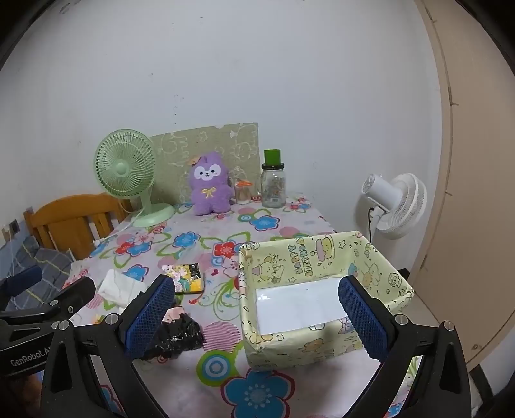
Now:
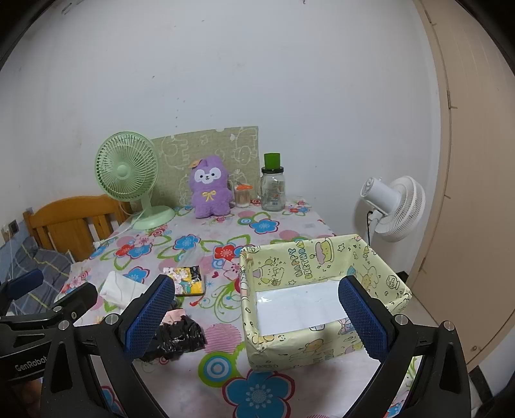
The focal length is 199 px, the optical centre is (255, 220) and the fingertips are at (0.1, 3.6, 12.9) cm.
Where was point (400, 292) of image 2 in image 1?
[402, 290]
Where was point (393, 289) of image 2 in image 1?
[395, 287]
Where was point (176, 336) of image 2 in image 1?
[174, 334]
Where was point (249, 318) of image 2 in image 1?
[247, 317]
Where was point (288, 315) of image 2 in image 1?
[288, 313]
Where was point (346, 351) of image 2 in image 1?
[347, 351]
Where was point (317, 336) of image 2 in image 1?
[317, 336]
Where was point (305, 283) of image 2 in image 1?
[305, 281]
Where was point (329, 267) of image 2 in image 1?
[329, 264]
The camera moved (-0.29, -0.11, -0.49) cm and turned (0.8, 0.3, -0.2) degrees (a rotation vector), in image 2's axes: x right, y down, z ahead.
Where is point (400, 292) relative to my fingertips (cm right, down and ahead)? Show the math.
In image 1: (402, 290)
Lens distortion: too large to triangulate
Depth ~ 18.3 cm
Right of the camera ~ 17.8 cm
Down from the camera ~ 8.8 cm
From the fingertips = (right, down, depth) - fingertips = (17.8, 8.8, 18.3) - (0.1, 3.6, 12.9) = (17.7, 5.2, 5.4) cm
Between the fingers? no
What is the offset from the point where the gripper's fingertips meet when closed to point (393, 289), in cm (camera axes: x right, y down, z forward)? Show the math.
In image 1: (395, 287)
Lens distortion: too large to triangulate
Depth ~ 19.6 cm
Right of the camera ~ 17.5 cm
Down from the camera ~ 8.8 cm
From the fingertips = (right, down, depth) - fingertips = (17.5, 8.8, 19.6) - (0.1, 3.6, 12.9) = (17.4, 5.2, 6.7) cm
Between the fingers? no
